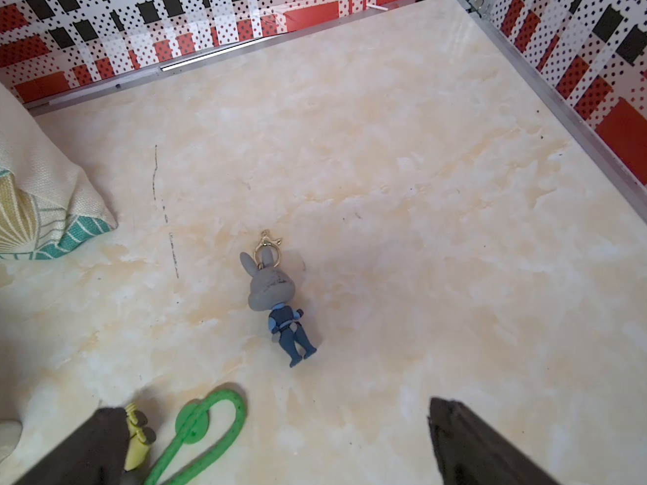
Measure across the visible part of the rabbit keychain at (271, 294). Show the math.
Actual span: about 9.4 cm
Opposite edges: (257, 246), (294, 365)
Span in pixels = sqrt((294 - 257)^2 + (365 - 246)^2) = 125 px
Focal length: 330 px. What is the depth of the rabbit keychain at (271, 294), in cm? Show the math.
Distance from the camera = focal length * actual span / span in pixels = 330 * 9.4 / 125 = 24.8 cm
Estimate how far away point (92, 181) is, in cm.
33.8
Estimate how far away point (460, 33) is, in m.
0.359
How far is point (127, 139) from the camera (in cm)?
36.0
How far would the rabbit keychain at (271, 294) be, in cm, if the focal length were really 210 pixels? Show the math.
Distance from the camera = focal length * actual span / span in pixels = 210 * 9.4 / 125 = 15.8 cm
